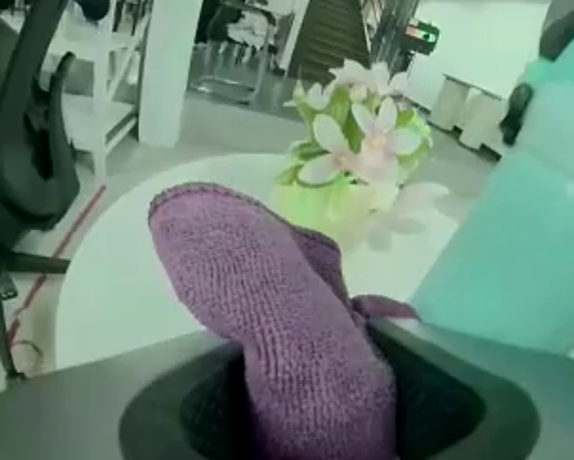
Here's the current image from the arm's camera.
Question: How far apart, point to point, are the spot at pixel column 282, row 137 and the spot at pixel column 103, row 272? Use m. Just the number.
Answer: 1.86

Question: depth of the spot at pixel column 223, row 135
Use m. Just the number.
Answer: 1.88

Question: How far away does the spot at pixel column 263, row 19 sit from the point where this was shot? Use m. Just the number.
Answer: 1.54

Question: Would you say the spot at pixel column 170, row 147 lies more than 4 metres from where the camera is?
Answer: No.

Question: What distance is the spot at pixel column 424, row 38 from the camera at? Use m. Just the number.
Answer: 1.09

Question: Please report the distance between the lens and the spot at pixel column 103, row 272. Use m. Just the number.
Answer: 0.22

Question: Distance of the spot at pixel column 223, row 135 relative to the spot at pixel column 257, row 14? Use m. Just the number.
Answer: 0.84

